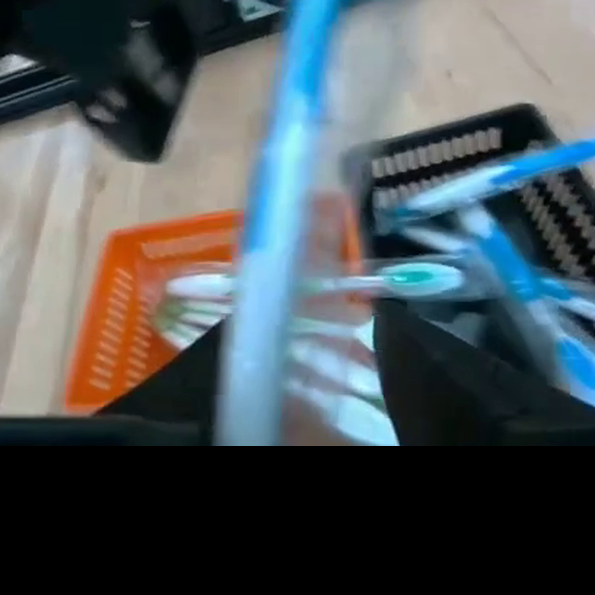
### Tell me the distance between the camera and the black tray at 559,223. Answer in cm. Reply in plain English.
I'd say 25.4 centimeters.

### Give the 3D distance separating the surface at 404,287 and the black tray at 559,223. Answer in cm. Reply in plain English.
It's about 11.3 centimeters.

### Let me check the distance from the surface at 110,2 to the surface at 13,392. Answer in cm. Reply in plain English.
~28.8 centimeters

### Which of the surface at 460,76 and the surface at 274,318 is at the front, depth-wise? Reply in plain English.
The surface at 274,318 is nearer the lens.

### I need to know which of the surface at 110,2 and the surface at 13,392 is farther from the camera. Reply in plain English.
The surface at 13,392 is more distant.

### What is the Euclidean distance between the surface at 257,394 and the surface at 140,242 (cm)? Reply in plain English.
They're about 23.3 centimeters apart.

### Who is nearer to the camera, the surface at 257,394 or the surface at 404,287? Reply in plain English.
The surface at 257,394 is closest.

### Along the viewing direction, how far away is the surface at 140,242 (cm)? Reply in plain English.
Looks like 28.7 centimeters.

